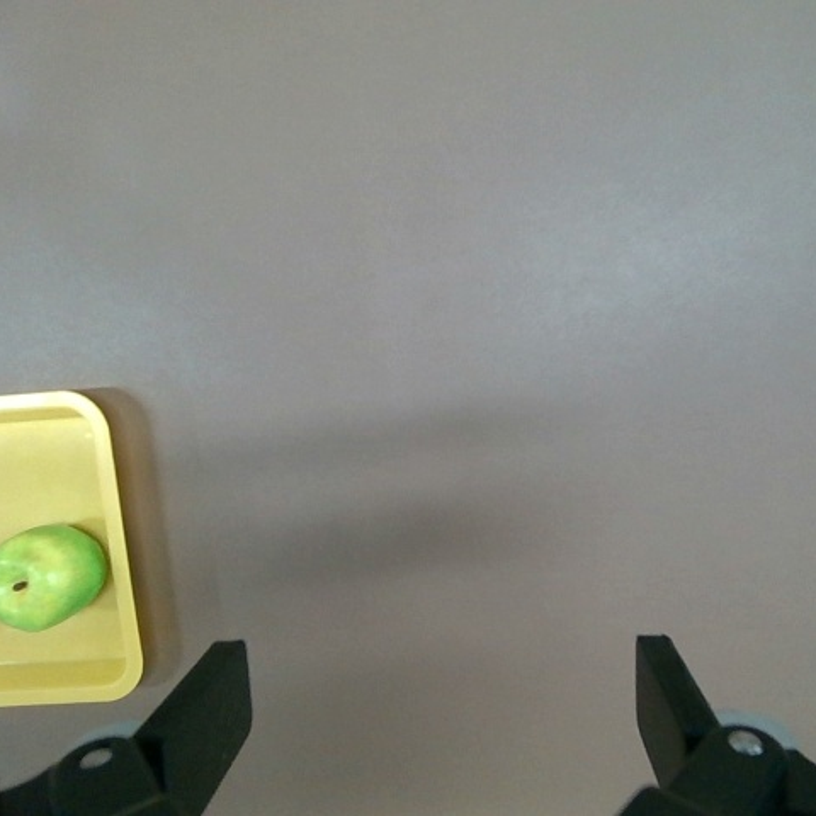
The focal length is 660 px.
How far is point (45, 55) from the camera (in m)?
0.52
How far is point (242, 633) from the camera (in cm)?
56.4
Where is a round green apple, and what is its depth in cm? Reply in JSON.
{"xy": [46, 570], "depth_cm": 50.4}
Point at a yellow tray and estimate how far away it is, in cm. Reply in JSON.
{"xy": [24, 458], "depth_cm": 55.7}
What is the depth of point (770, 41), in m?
0.48
